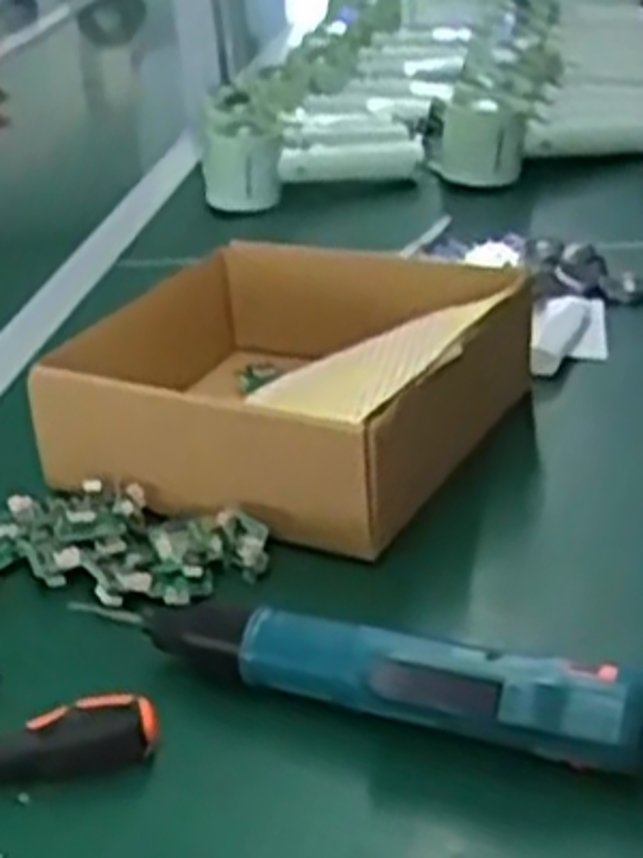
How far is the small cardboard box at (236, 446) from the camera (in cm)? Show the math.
Opposite edges: (38, 362), (497, 422)
Physical size ≈ 25.0 cm
Apparent size = √((497 - 38)² + (422 - 362)²) = 463 px
Focal length ≈ 1380 px
Distance = focal length · physical size / apparent size = 1380 · 25.0 / 463 = 74.5 cm
